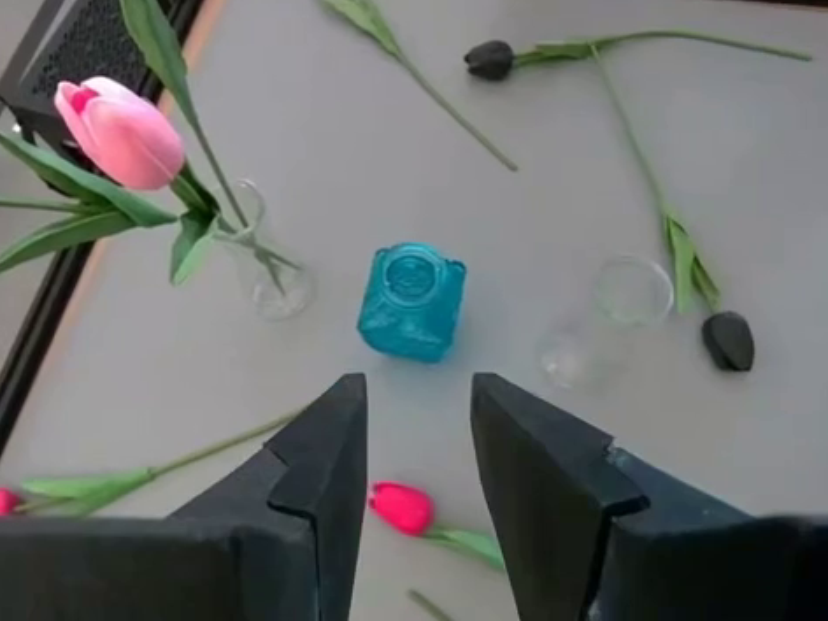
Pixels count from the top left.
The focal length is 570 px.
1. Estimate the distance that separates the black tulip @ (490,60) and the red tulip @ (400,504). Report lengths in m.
about 0.413 metres
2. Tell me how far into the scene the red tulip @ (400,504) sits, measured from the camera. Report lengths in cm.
about 40.5 centimetres
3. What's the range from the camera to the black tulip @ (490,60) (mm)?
about 543 millimetres
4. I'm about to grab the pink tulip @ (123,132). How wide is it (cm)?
about 2.8 centimetres
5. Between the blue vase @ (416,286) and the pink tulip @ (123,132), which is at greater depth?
the blue vase
